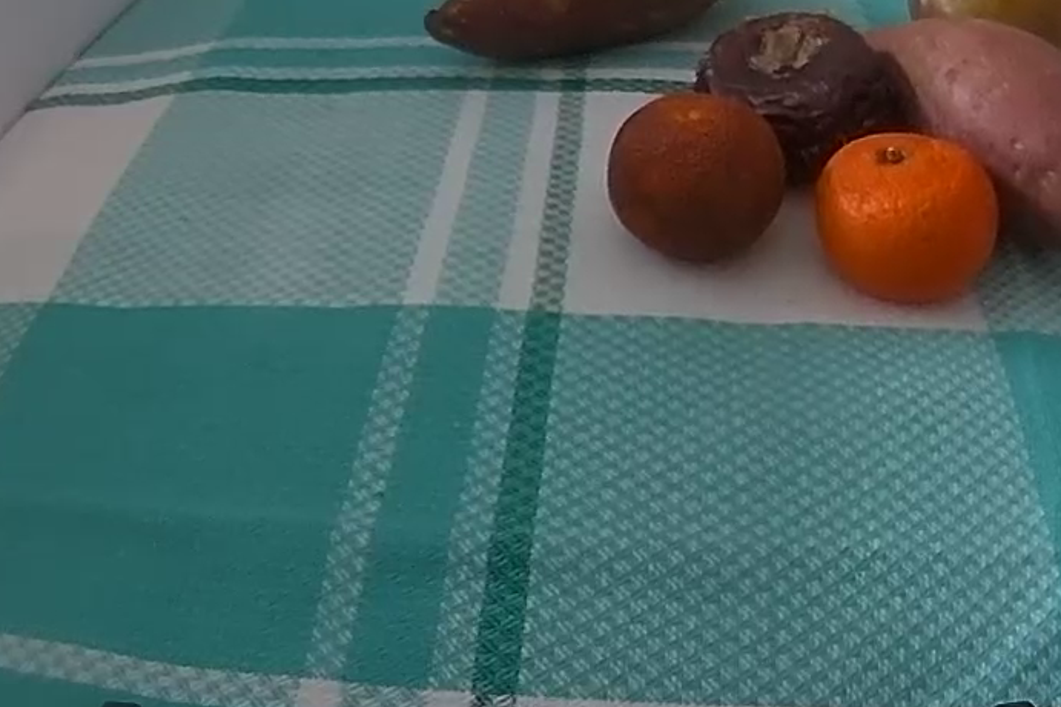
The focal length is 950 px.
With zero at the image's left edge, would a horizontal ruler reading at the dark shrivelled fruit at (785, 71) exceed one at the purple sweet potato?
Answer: no
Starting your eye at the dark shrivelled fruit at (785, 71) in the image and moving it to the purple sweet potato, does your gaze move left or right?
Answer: right
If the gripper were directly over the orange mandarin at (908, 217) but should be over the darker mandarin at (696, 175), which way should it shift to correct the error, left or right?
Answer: left
